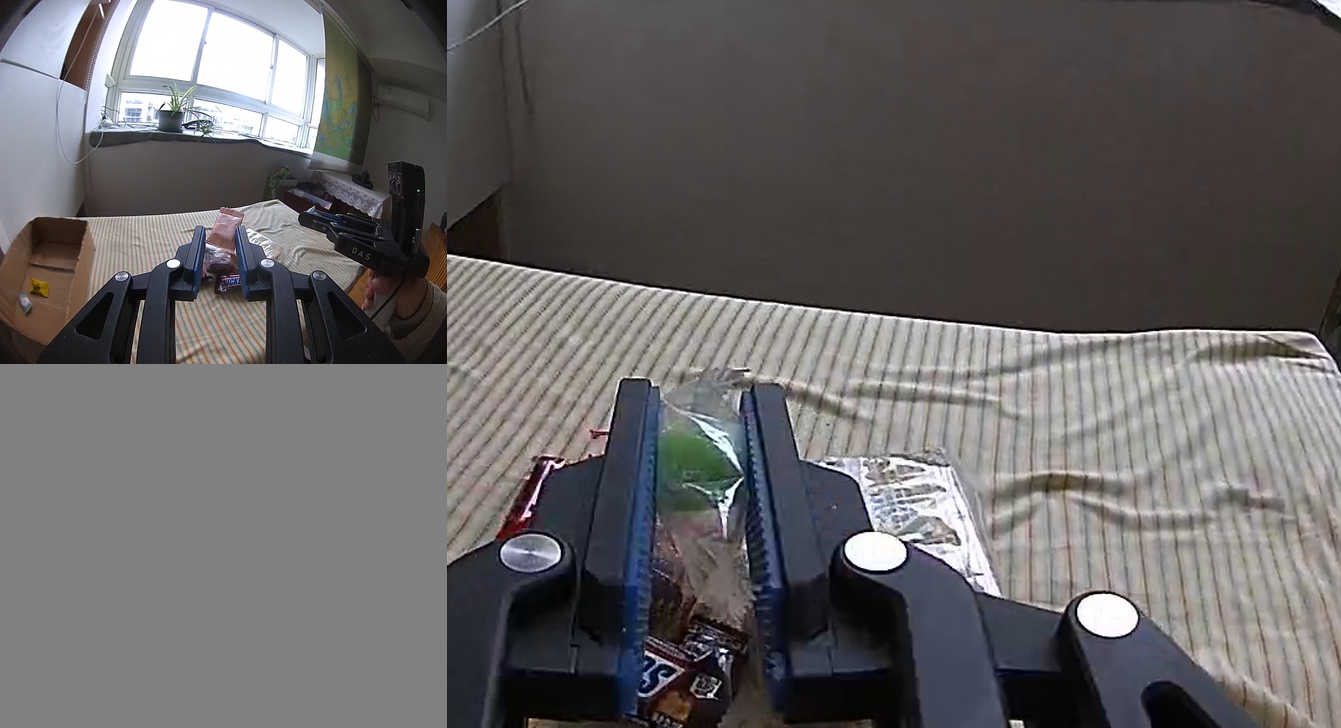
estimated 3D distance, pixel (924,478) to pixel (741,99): 24 inches
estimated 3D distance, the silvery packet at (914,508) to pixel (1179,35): 26 inches
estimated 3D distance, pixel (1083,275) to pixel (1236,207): 8 inches
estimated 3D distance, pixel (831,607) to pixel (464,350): 15 inches
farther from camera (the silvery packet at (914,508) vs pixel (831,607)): the silvery packet at (914,508)
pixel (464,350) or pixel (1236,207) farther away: pixel (1236,207)
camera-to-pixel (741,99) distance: 31 inches
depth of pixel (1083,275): 34 inches
